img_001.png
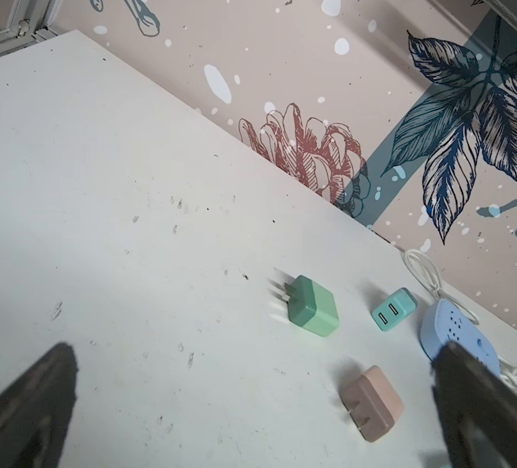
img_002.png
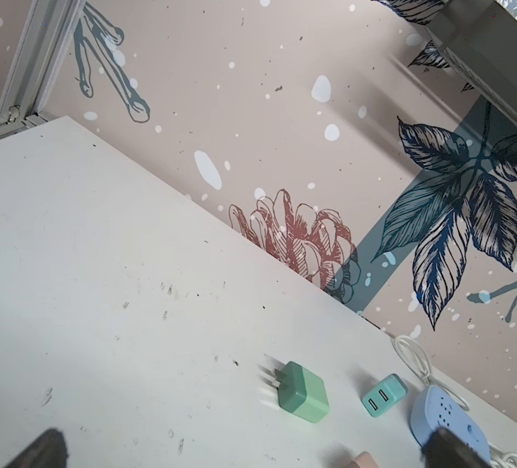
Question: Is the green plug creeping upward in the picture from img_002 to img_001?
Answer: yes

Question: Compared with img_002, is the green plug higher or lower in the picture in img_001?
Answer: higher

